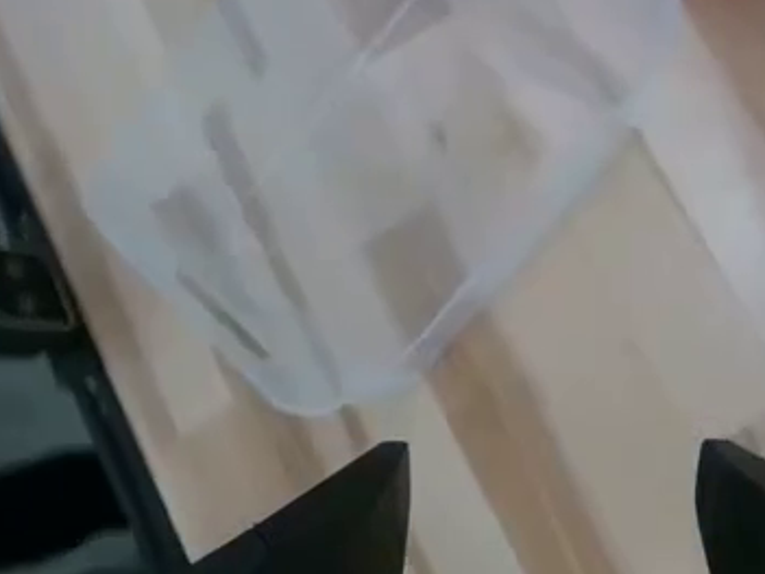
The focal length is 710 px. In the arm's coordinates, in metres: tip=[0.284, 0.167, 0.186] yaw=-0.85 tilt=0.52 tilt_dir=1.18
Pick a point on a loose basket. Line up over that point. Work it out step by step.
Loose basket: pixel (354, 197)
Spot straight below the gripper: (628, 442)
Error right in the image ~ -0.122 m
Error up in the image ~ 0.113 m
Image right, in the arm's axes = (cos(yaw), sin(yaw)) = (cos(-0.85), sin(-0.85)) = (0.660, -0.751)
Image up, in the arm's axes = (-sin(yaw), cos(yaw)) = (0.751, 0.660)
Move = error right * image right + error up * image up = -0.122 * (0.660, -0.751) + 0.113 * (0.751, 0.660) = (0.004, 0.166) m
Target = tip + move = (0.284, 0.167) + (0.004, 0.166) = (0.288, 0.333) m
Length of the move = sqrt(0.004**2 + 0.166**2) = 0.166 m
Lined up to begin with (within 0.02 m)? 0.166 >= 0.02, so no
